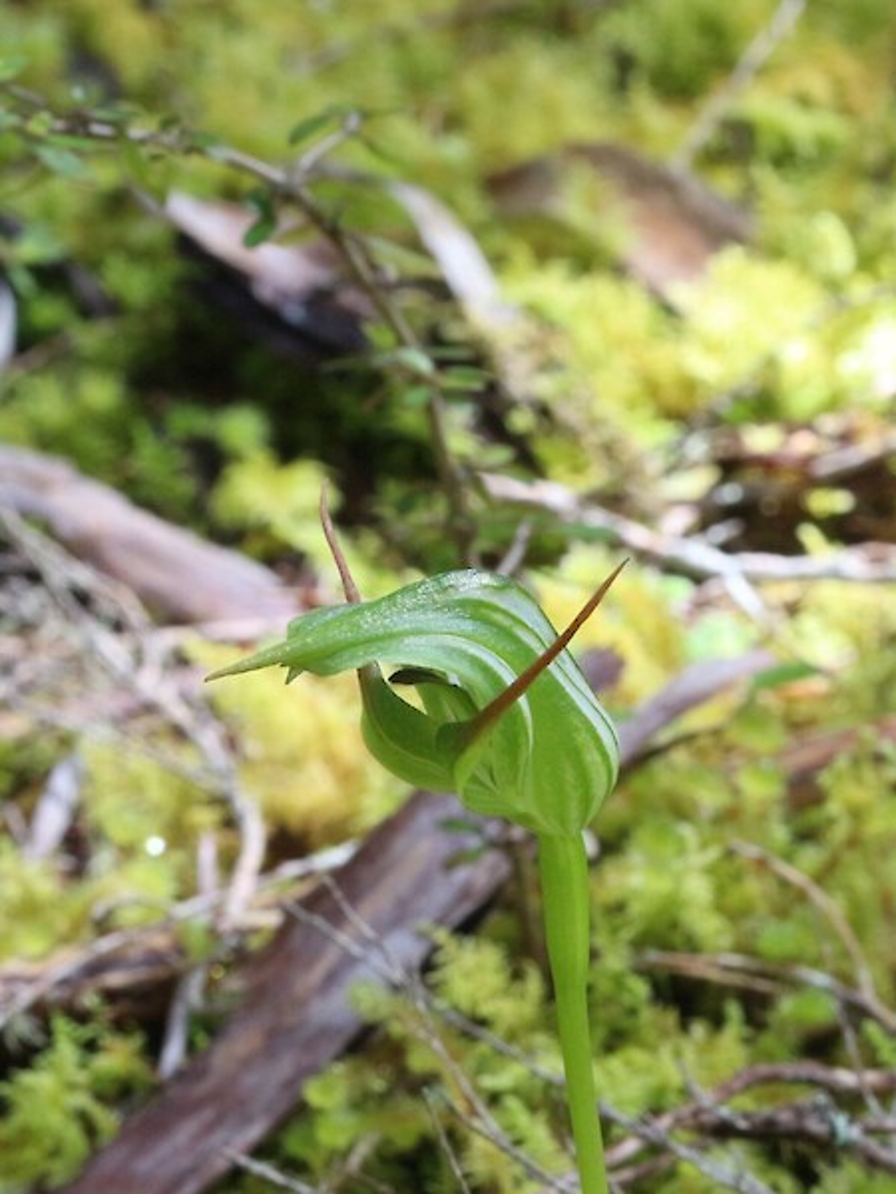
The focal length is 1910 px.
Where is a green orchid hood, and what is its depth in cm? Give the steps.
Location: (456, 685)
Opposite edges: (317, 609), (612, 785)
Size in the image = √((612 − 317)² + (785 − 609)²) = 344 px
Real size ≈ 2.5 cm
Depth = focal length × real size / size in the image = 1910 × 2.5 / 344 = 13.9 cm
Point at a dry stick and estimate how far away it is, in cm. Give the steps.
Location: (821, 906)
Opposite edges: (751, 842), (885, 1009)
Size in the image = √((885 − 751)² + (1009 − 842)²) = 214 px
Real size ≈ 2.5 cm
Depth = focal length × real size / size in the image = 1910 × 2.5 / 214 = 22.3 cm
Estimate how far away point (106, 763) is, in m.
0.286
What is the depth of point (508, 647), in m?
0.140
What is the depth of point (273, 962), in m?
0.231
